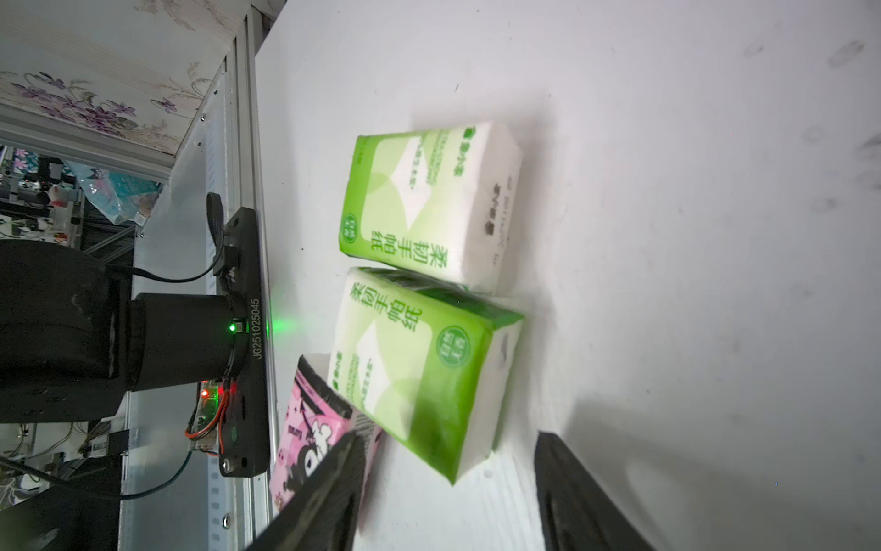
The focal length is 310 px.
Is my end effector aligned on the green packet at (x=423, y=343) inside 0.92 centimeters?
A. No
B. Yes
A.
Along the approach direction, how far must the gripper still advance to reach the pink tissue packet at (x=319, y=418)?
A. 3.4 centimeters
B. 7.0 centimeters
C. 0.8 centimeters
D. 1.7 centimeters
A.
depth from camera for the green packet at (x=423, y=343)
A. 1.4 centimeters
B. 10.7 centimeters
C. 5.4 centimeters
D. 2.7 centimeters
B.
